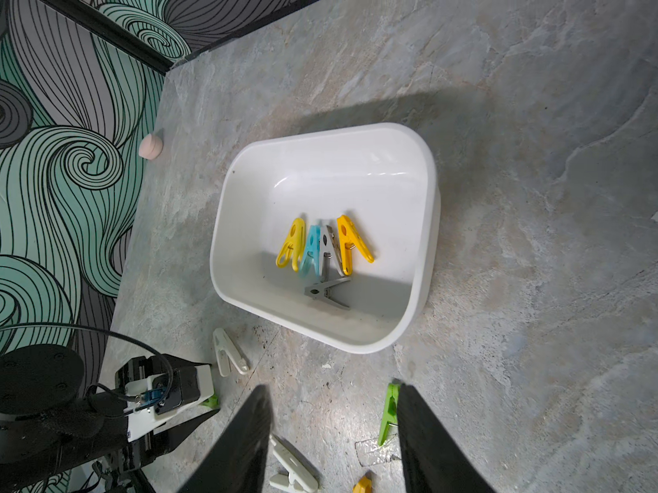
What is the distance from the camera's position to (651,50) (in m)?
0.18

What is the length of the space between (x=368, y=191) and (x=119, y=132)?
659mm

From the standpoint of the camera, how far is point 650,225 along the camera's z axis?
0.568ft

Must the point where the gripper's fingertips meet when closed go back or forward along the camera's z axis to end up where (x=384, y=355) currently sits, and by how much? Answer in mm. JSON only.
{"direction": "forward", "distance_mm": 159}

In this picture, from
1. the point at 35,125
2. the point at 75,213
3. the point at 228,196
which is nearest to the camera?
the point at 228,196

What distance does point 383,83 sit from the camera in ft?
0.98

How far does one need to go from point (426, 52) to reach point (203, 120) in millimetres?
397

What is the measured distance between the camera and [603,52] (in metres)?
0.20

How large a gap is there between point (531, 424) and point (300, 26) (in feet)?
1.58

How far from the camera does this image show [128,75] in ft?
2.07

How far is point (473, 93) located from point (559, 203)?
114mm

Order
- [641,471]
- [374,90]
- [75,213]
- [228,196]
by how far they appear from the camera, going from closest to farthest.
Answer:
[641,471] → [374,90] → [228,196] → [75,213]

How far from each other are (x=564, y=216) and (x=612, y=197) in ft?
0.09

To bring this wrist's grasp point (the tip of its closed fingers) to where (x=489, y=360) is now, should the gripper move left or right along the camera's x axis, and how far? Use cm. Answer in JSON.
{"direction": "right", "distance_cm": 12.0}

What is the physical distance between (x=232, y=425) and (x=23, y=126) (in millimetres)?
754

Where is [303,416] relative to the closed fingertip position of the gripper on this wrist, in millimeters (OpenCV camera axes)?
(-27, 117, 198)

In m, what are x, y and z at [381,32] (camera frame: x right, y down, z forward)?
(0.059, -0.225, 0.310)

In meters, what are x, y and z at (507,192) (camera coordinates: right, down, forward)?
(0.140, -0.040, 0.218)

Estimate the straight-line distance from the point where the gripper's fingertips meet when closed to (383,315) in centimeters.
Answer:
17.1

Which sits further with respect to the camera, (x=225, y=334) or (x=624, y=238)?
(x=225, y=334)

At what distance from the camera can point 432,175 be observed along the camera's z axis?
0.615 ft

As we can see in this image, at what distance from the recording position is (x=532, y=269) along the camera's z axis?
7.99 inches

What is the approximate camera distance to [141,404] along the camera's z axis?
27.3 cm

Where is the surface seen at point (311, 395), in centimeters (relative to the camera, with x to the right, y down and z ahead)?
(-1.8, 14.5, 29.2)

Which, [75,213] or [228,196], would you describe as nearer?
[228,196]

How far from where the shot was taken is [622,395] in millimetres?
170
